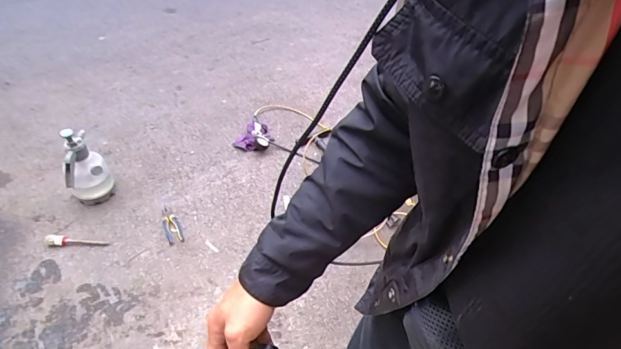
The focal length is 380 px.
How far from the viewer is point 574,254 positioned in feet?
0.610

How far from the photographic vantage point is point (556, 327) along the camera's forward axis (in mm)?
208

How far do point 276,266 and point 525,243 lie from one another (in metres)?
0.261

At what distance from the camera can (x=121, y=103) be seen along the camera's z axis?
186.4 cm

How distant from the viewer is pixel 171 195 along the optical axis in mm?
1573

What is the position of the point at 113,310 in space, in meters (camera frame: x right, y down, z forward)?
(-0.640, 0.439, 1.228)

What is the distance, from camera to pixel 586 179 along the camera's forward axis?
0.186 metres

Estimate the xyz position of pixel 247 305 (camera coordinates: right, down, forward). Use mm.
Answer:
(-69, 143, 415)

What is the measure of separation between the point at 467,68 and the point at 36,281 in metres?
1.475

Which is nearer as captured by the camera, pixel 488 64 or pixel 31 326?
pixel 488 64

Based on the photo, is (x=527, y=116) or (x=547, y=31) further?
(x=527, y=116)

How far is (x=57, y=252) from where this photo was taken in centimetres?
132.1

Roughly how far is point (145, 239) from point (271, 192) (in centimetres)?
54.2

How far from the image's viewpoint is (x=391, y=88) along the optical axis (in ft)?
1.130

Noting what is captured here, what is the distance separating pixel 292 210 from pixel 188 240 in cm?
113.5

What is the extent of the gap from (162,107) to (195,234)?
74.7 centimetres

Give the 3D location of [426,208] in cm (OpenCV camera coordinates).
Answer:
(8.9, 2.6, 28.9)

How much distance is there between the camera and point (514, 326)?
0.234 meters

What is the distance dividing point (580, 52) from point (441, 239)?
170 millimetres

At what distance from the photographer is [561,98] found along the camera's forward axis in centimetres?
18.4

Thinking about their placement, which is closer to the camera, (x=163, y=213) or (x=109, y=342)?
(x=109, y=342)

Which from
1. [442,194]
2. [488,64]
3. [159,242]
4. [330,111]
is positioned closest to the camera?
[488,64]

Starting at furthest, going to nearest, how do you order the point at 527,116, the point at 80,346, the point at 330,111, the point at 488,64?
the point at 330,111 → the point at 80,346 → the point at 488,64 → the point at 527,116
